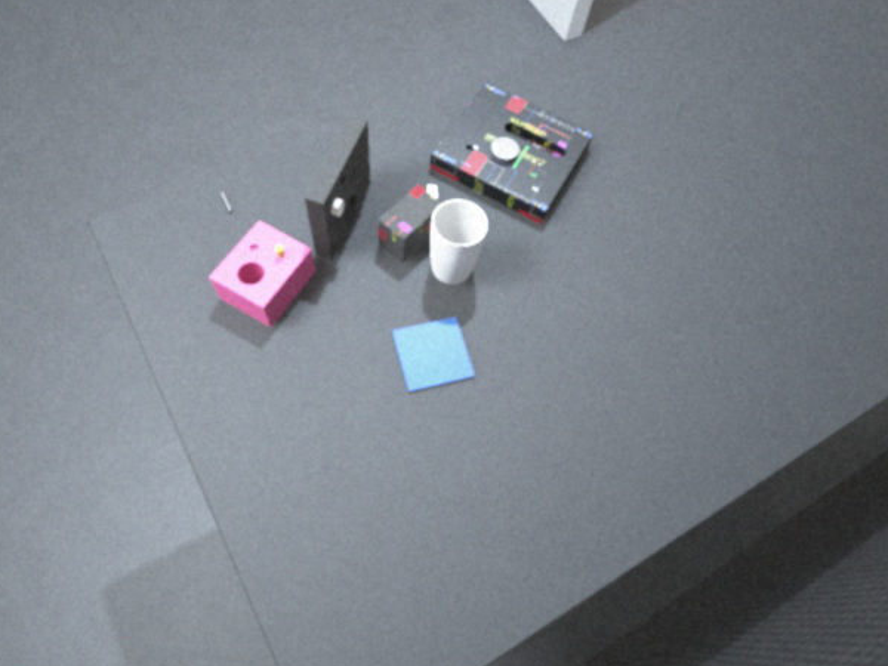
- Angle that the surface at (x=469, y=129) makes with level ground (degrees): 0
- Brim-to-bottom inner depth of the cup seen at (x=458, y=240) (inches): 4
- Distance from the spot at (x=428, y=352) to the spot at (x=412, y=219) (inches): 6
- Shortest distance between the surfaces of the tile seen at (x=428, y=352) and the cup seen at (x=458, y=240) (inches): 2
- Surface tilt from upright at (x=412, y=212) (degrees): 90
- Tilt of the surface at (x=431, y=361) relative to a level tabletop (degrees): 0
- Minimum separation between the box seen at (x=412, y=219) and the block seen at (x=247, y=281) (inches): 3
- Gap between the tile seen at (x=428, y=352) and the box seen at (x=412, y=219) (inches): 4
